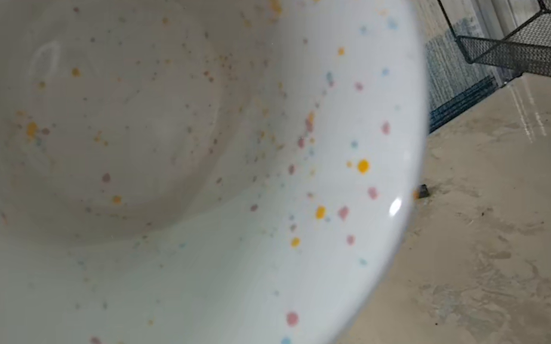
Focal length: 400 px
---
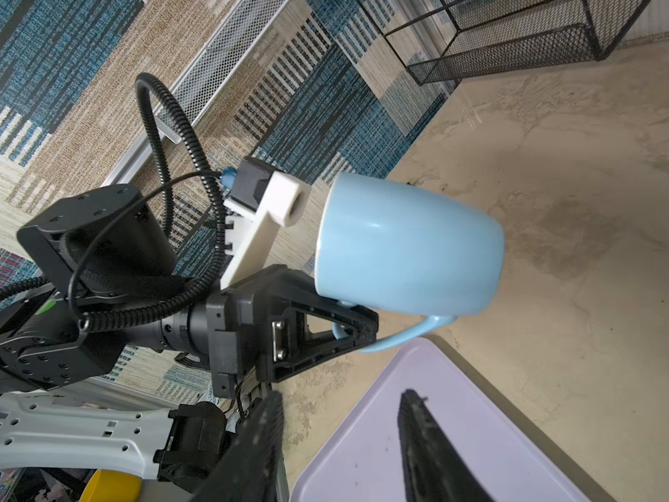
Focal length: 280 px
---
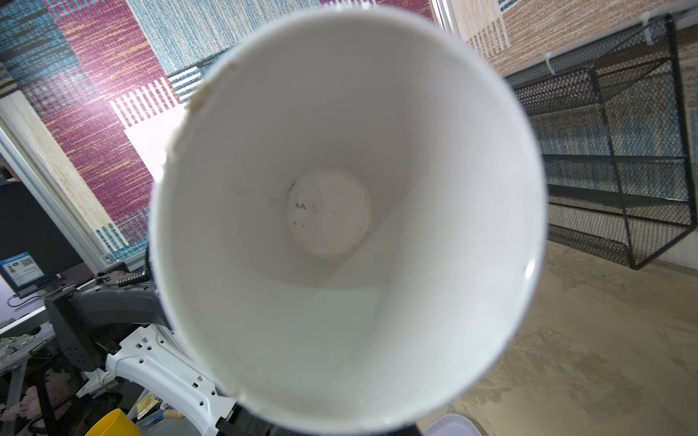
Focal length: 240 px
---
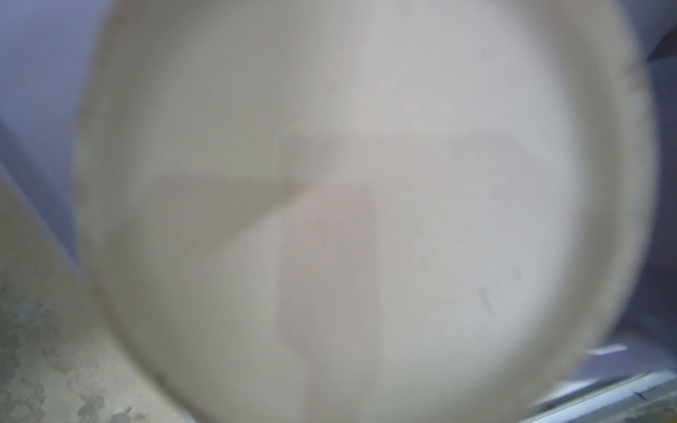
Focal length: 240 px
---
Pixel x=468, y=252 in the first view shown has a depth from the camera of 52 cm.
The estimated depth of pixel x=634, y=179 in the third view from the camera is 44 cm.
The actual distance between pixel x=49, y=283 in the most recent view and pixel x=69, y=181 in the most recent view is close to 6 cm.
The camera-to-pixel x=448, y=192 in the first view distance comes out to 60 cm.
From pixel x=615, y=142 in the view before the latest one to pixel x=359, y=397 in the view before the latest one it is 65 cm.
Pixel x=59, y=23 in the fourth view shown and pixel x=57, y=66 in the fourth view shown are 2 cm apart.
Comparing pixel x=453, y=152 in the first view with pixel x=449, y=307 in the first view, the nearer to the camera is pixel x=449, y=307 in the first view.
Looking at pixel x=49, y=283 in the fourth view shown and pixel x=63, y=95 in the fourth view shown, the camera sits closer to pixel x=63, y=95 in the fourth view shown.
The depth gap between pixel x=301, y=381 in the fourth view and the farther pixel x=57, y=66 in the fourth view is 4 cm.
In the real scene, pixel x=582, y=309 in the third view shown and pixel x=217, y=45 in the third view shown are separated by 90 cm, point to point.
